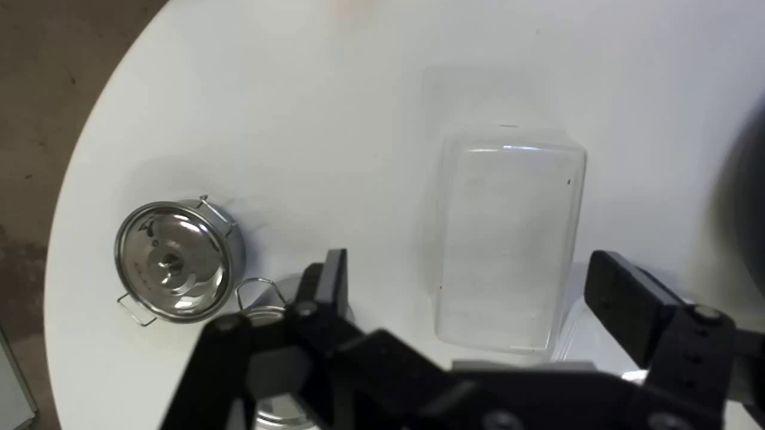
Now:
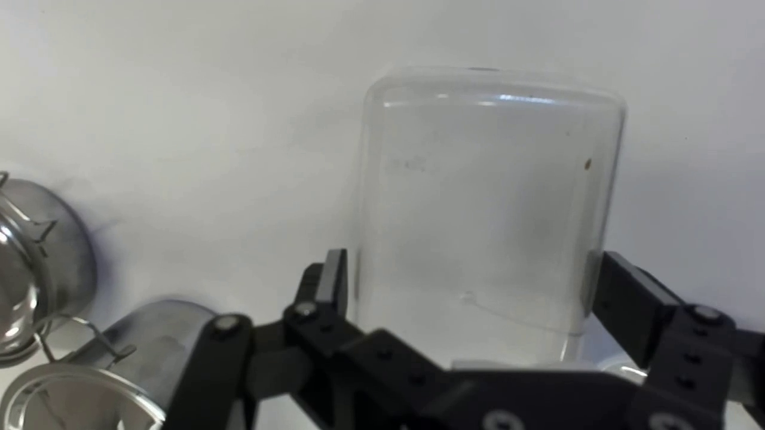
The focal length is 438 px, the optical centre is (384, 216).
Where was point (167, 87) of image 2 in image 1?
[303, 140]
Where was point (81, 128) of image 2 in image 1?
[244, 166]
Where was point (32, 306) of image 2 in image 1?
[218, 281]
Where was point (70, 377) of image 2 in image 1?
[264, 314]
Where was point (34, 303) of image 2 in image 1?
[220, 280]
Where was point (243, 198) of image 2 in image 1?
[350, 208]
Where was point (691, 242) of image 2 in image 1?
[631, 228]
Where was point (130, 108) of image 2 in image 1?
[278, 153]
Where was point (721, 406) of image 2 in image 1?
on the gripper
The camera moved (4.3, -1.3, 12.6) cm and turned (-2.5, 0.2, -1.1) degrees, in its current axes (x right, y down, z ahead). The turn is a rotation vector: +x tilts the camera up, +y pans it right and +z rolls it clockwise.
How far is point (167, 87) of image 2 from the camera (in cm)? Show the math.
Same point in image 1: (303, 140)
Lens distortion: small
With the camera's turn undone = (303, 140) rotated by (2.5, -0.2, 1.1) degrees = (302, 119)
Disparity in x = 302 - 167 = 135 px
Pixels from centre = 302 - 384 = -82 px
Depth = (focal length · move right - pixels from centre · move ahead) / disparity = (438 · 4.3 - (-82) · 12.6) / 135 = (1883.4 - (-1033.2)) / 135 = 2916.6 / 135 = 21.6 cm
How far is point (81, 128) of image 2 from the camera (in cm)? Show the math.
Same point in image 1: (244, 166)
Lens distortion: small
With the camera's turn undone = (244, 166) rotated by (2.5, -0.2, 1.1) degrees = (243, 144)
Disparity in x = 243 - 81 = 162 px
Pixels from centre = 243 - 384 = -141 px
Depth = (focal length · move right - pixels from centre · move ahead) / disparity = (438 · 4.3 - (-141) · 12.6) / 162 = (1883.4 - (-1776.6)) / 162 = 3660 / 162 = 22.6 cm
